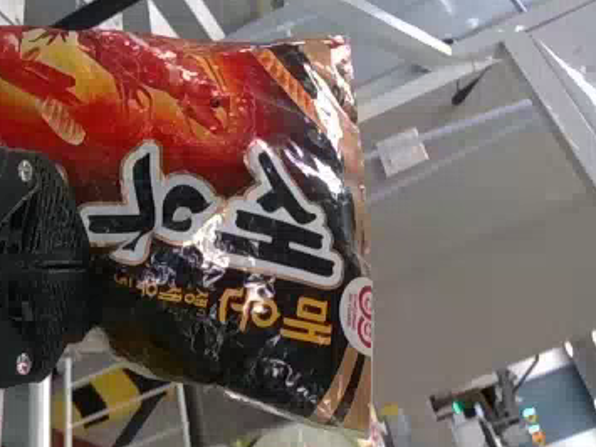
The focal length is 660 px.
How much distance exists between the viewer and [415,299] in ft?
5.430

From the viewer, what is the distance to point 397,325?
5.628ft

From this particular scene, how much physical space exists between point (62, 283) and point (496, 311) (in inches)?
66.47

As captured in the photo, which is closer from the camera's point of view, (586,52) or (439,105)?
(586,52)

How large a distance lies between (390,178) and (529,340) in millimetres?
643

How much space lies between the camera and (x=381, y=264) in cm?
160.5

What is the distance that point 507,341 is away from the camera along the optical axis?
1840 millimetres

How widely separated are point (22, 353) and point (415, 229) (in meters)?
1.491

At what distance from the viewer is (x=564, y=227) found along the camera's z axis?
1.526 meters

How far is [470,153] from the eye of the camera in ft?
5.215

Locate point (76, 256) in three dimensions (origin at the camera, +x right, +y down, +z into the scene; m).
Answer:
(-0.052, 0.008, 0.155)

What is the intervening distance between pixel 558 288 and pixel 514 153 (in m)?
0.391

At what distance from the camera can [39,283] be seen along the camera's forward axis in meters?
0.147

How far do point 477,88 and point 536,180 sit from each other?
0.327 metres

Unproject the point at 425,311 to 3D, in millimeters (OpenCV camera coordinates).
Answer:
(329, 229, 1691)

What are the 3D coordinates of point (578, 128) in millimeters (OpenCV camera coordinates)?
(145, -49, 342)

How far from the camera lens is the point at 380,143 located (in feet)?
5.686

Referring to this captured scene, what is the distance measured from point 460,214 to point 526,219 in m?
0.149

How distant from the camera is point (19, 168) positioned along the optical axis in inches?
5.54
